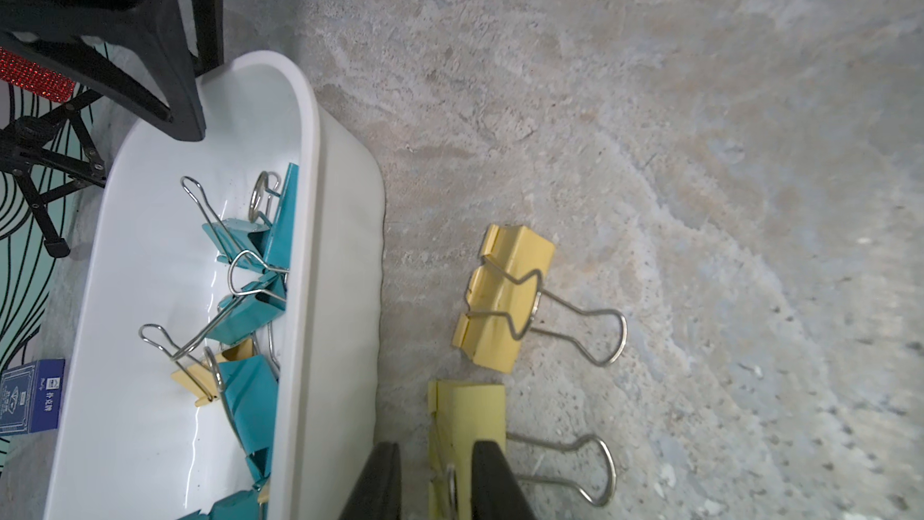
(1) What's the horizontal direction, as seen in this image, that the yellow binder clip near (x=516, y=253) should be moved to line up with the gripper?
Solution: Left
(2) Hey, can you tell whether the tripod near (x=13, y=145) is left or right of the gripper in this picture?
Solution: Left
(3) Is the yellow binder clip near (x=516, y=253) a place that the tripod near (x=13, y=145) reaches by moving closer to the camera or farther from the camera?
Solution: Closer
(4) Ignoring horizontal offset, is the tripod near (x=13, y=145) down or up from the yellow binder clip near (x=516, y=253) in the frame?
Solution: Up
